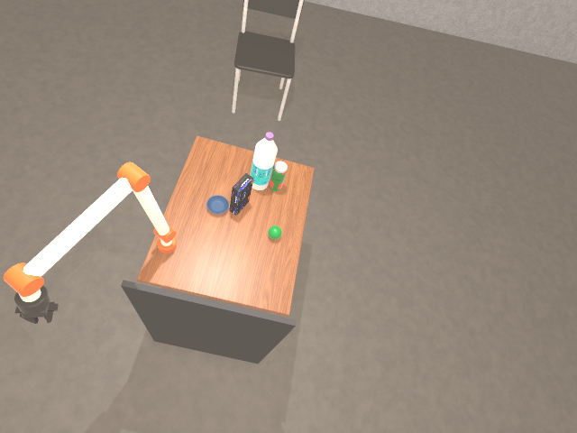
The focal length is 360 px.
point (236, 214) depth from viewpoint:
1.48 m.
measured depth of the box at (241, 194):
1.37 m.
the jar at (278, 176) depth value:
1.49 m.
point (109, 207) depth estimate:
0.88 m.
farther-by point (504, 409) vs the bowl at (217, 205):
0.70 m.
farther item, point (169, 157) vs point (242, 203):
Point (169, 157).
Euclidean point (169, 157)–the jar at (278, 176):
1.39 m.
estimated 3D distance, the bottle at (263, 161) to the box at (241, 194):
0.16 m.
